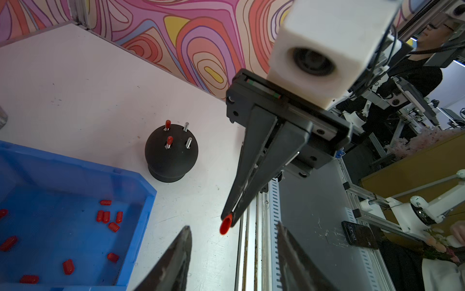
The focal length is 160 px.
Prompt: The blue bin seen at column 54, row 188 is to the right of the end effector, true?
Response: no

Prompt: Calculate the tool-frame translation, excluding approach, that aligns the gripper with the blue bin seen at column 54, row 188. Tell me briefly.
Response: It's 0.336 meters to the left and 0.120 meters down.

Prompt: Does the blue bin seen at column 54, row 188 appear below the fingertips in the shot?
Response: No.

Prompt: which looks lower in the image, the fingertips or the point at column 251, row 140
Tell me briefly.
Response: In the image, the fingertips appear lower than the point at column 251, row 140.

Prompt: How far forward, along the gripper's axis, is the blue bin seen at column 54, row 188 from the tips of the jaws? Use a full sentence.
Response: Projected onto the approach axis, the distance from the fingertips to the blue bin seen at column 54, row 188 comes to 0.173 meters.

